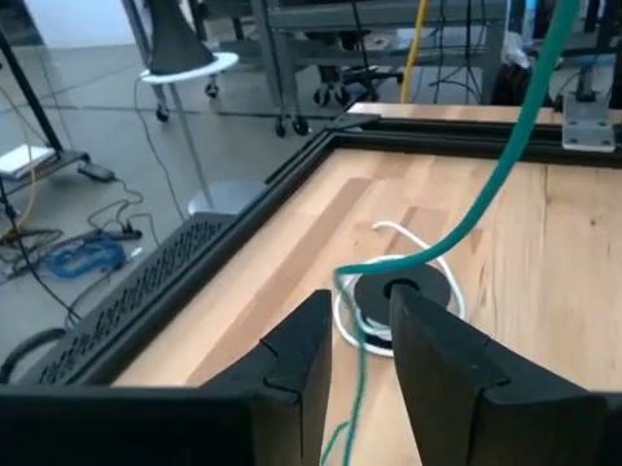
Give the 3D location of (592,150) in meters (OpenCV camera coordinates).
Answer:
(0.304, -0.089, 0.440)

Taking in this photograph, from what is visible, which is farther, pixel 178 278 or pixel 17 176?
pixel 17 176

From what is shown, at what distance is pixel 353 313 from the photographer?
0.322 meters

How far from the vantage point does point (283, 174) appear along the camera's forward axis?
493 millimetres

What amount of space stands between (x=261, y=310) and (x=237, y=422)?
31.7 cm

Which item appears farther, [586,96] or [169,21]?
[169,21]

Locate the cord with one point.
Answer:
[496,168]

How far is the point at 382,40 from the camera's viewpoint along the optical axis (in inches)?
95.46

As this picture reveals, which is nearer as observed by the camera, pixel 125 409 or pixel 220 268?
pixel 125 409

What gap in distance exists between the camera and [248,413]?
3.4 cm

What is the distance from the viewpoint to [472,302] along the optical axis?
12.47 inches

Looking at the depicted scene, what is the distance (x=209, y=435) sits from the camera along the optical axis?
35 millimetres

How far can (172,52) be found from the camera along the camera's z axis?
1595mm

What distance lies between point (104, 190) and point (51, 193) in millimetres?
357

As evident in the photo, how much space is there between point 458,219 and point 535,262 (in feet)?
0.283

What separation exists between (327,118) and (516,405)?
110.13 inches

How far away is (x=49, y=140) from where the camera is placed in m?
2.552

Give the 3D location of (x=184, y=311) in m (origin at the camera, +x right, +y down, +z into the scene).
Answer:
(-0.106, 0.066, 0.358)
